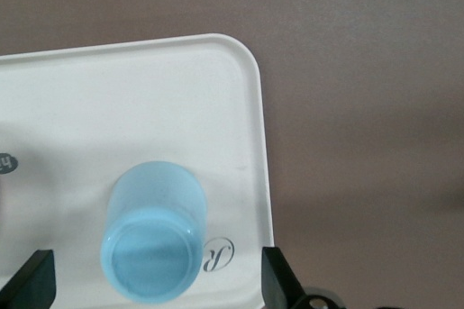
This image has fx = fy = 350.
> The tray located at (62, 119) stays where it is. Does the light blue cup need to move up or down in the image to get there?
up
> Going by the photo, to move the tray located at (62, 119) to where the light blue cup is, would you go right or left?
right
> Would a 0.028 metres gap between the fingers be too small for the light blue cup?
yes
